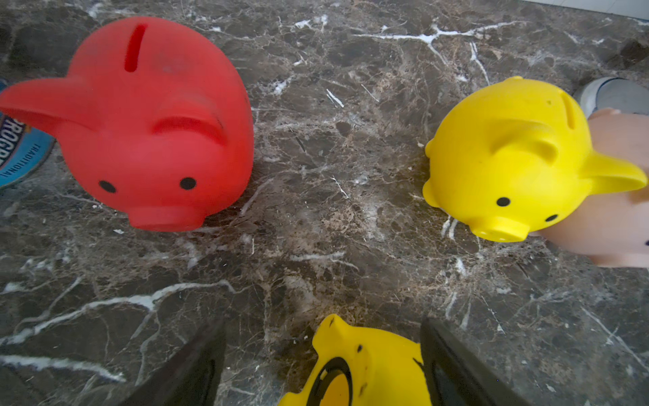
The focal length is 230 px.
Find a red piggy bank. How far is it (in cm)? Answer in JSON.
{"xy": [147, 114], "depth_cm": 10.3}
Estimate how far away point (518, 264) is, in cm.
22.7
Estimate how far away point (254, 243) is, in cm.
19.3
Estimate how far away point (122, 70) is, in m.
0.105
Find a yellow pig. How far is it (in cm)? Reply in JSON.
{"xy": [517, 166], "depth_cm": 14.4}
